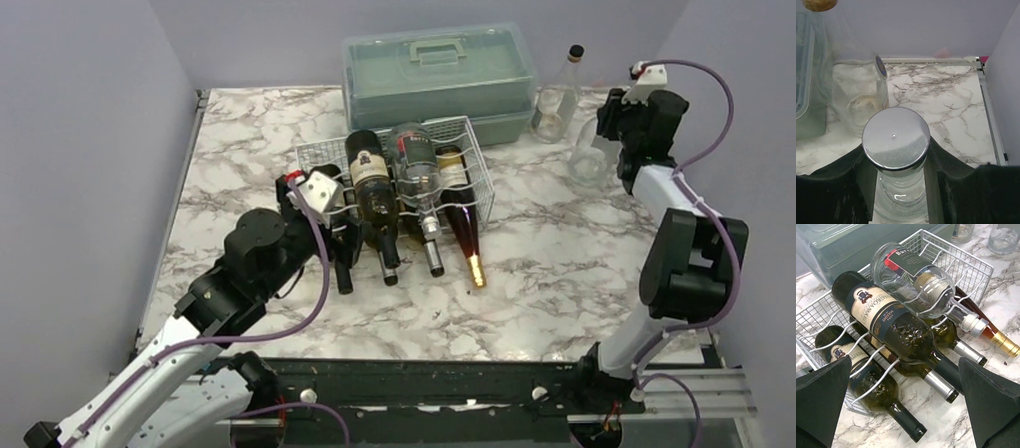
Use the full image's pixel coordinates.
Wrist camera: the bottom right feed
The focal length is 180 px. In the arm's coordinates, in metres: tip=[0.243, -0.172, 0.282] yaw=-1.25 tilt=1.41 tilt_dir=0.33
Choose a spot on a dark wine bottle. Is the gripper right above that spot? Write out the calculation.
Dark wine bottle: pixel (888, 317)
Where the gripper would land: (916, 413)
Offset right in the image ≈ -0.036 m
Offset up in the image ≈ 0.113 m
Image right, in the arm's axes = (cos(yaw), sin(yaw)) = (cos(-1.25), sin(-1.25)) = (0.315, -0.949)
Image up, in the arm's axes = (-sin(yaw), cos(yaw)) = (0.949, 0.315)
Move = offset right * image right + offset up * image up = -0.036 * (0.315, -0.949) + 0.113 * (0.949, 0.315) = (0.096, 0.070) m
Target = tip + move = (0.243, -0.172) + (0.096, 0.070) = (0.339, -0.102) m
Length of the move = sqrt(0.096^2 + 0.070^2) = 0.119 m
Lined up (within 0.02 m)? 0.119 >= 0.02, so no
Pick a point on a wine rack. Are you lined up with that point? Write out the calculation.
Wine rack: pixel (967, 263)
Where the gripper would land: (916, 413)
Offset right in the image ≈ 0.121 m
Offset up in the image ≈ 0.289 m
Image right, in the arm's axes = (cos(yaw), sin(yaw)) = (cos(-1.25), sin(-1.25)) = (0.315, -0.949)
Image up, in the arm's axes = (-sin(yaw), cos(yaw)) = (0.949, 0.315)
Move = offset right * image right + offset up * image up = 0.121 * (0.315, -0.949) + 0.289 * (0.949, 0.315) = (0.312, -0.024) m
Target = tip + move = (0.243, -0.172) + (0.312, -0.024) = (0.555, -0.196) m
Length of the move = sqrt(0.312^2 + (-0.024)^2) = 0.313 m
Lined up (within 0.02 m)? 0.313 >= 0.02, so no
